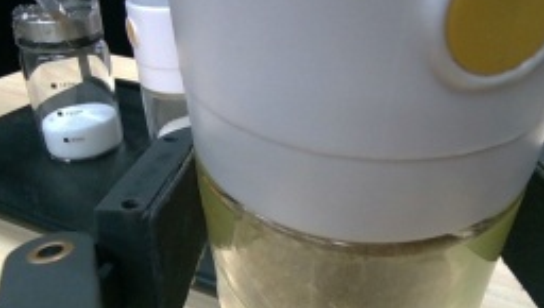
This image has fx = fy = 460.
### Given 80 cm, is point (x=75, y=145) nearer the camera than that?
Yes.

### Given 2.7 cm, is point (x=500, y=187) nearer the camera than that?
No.

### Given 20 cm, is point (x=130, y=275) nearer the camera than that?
Yes.

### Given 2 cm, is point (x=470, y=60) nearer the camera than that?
No.

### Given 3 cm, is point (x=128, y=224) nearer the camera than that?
No.

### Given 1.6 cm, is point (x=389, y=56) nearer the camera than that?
No.

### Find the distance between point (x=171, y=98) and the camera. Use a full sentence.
Along the camera's viewing axis, point (x=171, y=98) is 26.4 cm out.

